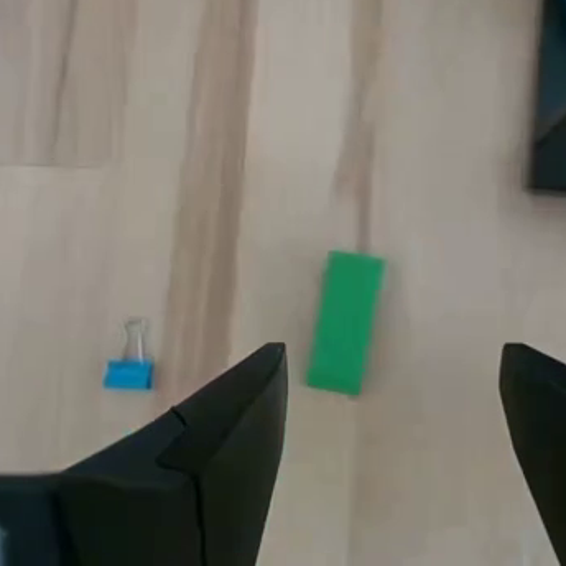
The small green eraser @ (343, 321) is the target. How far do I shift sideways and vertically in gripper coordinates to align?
In the gripper's frame, pointing the fingers straight at the small green eraser @ (343, 321) calls for a shift of 1.0cm left and 2.6cm down.
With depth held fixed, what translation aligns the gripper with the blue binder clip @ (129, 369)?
Relative to where the gripper currently aims, the blue binder clip @ (129, 369) lies 8.7cm left and 4.4cm down.
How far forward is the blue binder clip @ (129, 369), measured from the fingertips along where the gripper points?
Moving straight along its axis, the tool tip reaches the level of the blue binder clip @ (129, 369) after 7.0cm.
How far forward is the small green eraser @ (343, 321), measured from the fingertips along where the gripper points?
In the pointing direction, the distance still to close between the jaws and the small green eraser @ (343, 321) is 7.1cm.
